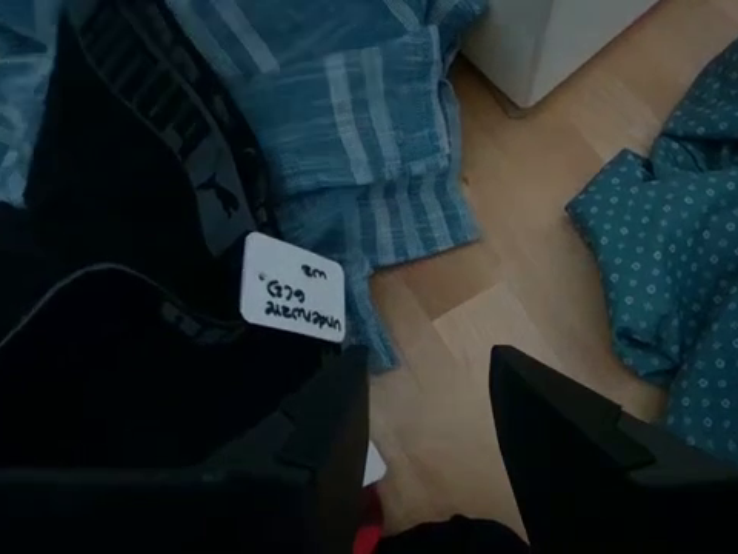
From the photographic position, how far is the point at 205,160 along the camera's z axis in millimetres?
220

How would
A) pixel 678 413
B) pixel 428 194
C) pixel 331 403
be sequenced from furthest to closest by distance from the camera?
pixel 428 194, pixel 678 413, pixel 331 403

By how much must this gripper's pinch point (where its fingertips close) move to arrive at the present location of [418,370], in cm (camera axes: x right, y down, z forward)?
(1.1, 2.7, 13.6)

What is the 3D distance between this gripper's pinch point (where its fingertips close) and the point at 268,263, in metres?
0.10

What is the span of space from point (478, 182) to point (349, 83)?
0.10 m

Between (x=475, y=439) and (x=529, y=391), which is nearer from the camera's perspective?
(x=529, y=391)

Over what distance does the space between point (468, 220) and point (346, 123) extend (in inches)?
3.33

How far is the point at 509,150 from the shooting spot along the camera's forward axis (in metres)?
0.28

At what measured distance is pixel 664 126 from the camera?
26.7cm

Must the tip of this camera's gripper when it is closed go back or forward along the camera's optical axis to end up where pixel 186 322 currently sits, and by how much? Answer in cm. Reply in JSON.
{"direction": "forward", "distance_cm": 7.0}

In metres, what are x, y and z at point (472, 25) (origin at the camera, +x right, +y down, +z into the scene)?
(0.057, -0.138, 0.271)

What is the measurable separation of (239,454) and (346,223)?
7.57 inches

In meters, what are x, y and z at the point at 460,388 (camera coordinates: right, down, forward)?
(0.044, 0.054, 0.239)

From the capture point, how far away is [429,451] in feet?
0.75

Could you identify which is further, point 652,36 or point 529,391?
point 652,36

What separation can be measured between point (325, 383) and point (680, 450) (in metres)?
0.05

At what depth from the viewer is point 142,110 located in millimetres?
224

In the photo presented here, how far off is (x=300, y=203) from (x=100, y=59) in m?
0.11

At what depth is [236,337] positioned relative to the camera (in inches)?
7.27

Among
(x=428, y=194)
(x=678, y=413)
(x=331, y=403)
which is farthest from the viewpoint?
(x=428, y=194)

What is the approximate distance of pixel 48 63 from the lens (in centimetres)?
26.9

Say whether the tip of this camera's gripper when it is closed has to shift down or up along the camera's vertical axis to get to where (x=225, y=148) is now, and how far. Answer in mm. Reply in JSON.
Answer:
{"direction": "up", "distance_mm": 74}

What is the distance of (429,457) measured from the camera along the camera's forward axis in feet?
0.75

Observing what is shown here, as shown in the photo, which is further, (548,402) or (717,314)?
(717,314)

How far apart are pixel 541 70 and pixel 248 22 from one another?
0.15 meters

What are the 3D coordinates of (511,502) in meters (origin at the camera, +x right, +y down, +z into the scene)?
(0.063, 0.100, 0.218)

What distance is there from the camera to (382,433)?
23.5 cm
